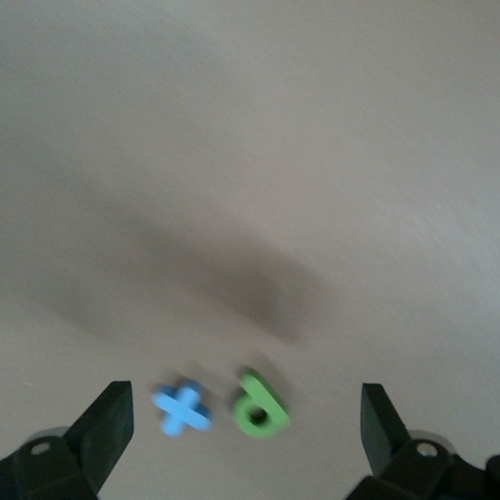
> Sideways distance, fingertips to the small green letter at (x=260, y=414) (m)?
right: 0.005 m
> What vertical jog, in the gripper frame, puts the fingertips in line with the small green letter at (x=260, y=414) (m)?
down: 0.023 m
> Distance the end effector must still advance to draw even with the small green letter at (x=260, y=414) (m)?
0.040 m
